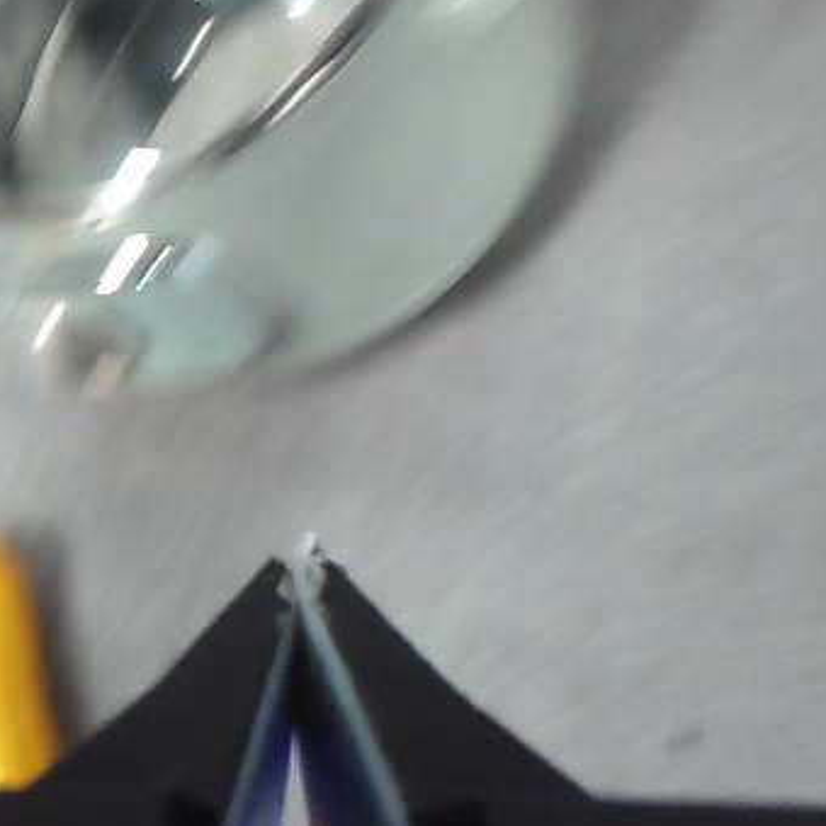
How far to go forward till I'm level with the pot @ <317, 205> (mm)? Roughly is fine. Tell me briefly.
The pot @ <317, 205>: 203 millimetres.
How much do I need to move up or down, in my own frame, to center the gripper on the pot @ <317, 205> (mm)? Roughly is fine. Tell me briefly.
I'd say 4 millimetres up.
